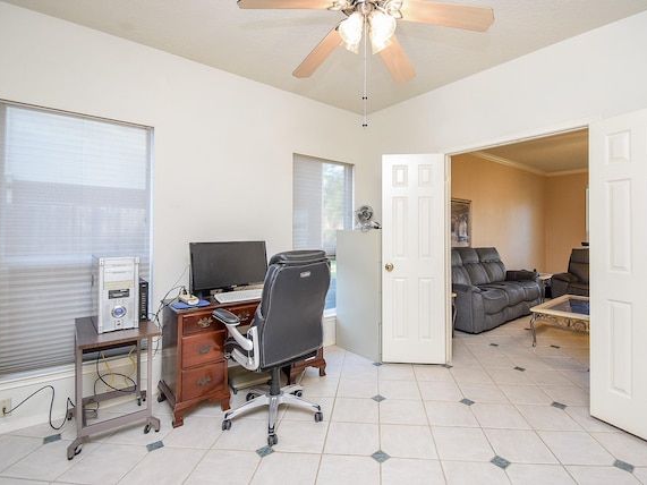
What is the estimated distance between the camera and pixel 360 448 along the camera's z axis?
6.31ft

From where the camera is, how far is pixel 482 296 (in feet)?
13.5

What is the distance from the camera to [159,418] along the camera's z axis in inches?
89.6

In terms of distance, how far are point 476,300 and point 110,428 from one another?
155 inches

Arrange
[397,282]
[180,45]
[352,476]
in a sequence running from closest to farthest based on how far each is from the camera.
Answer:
[352,476] → [180,45] → [397,282]

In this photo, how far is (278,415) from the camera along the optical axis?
7.64 ft

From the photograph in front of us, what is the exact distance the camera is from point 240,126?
309 cm

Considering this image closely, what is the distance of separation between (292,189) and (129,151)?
1.50 m

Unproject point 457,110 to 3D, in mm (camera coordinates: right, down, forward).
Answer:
(1337, -1314, 3112)

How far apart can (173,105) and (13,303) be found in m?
1.83

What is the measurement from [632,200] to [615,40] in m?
1.18

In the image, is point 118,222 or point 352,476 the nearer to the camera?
point 352,476

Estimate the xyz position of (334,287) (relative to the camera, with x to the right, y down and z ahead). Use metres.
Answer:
(0.15, 0.55, 3.91)

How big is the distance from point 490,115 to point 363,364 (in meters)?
2.67

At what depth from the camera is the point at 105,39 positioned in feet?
8.04

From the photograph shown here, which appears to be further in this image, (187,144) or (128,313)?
(187,144)

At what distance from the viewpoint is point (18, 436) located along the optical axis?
6.92 feet

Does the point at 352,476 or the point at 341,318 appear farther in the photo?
the point at 341,318

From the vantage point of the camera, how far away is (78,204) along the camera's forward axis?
7.87ft

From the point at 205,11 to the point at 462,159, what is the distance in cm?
438

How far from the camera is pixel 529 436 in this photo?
6.50 feet

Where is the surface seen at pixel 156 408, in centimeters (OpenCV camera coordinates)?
(-124, 124, 244)

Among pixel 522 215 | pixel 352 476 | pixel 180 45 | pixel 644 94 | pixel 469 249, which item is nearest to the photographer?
pixel 352 476
